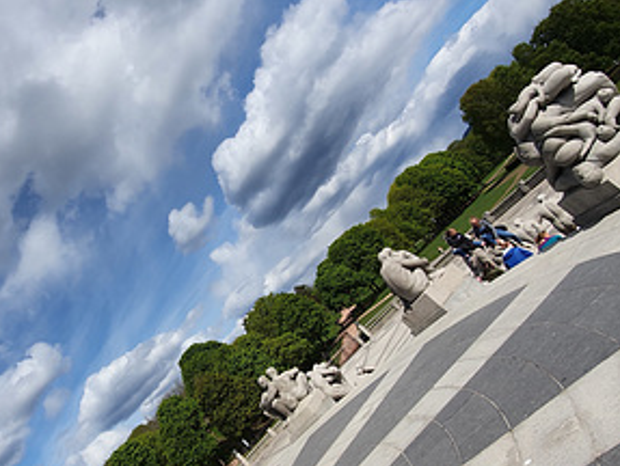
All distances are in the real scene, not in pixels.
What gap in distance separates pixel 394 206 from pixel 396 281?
5394 cm

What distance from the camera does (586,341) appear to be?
5586 mm

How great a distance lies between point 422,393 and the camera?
8.01m

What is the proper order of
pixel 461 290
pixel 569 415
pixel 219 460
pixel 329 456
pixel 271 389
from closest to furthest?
pixel 569 415 → pixel 329 456 → pixel 461 290 → pixel 271 389 → pixel 219 460

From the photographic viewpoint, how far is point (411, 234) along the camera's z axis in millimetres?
65491

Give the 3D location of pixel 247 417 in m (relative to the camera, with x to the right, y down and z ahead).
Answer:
(-5.35, 15.35, 46.79)

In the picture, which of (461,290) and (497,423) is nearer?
(497,423)

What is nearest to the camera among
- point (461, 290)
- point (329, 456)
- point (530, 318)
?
point (530, 318)

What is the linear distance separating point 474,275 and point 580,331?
47.0 ft

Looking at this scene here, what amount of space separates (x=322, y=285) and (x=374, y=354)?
34295 mm

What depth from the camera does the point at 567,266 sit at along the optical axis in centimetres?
845

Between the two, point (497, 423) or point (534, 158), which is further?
point (534, 158)

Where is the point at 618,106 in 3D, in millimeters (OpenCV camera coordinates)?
(4819, -1943, 10843)

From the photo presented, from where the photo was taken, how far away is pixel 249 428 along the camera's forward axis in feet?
155

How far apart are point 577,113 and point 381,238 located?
53230mm

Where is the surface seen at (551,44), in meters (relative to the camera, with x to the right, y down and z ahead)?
(19.51, -15.45, 56.02)

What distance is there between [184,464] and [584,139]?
1569 inches

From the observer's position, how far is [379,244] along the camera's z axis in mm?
62842

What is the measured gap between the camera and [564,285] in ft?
24.8

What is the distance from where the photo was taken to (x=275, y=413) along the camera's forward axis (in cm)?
2100

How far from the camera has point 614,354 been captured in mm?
5041

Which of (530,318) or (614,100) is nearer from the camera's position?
(530,318)

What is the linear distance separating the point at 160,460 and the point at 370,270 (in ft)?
92.9
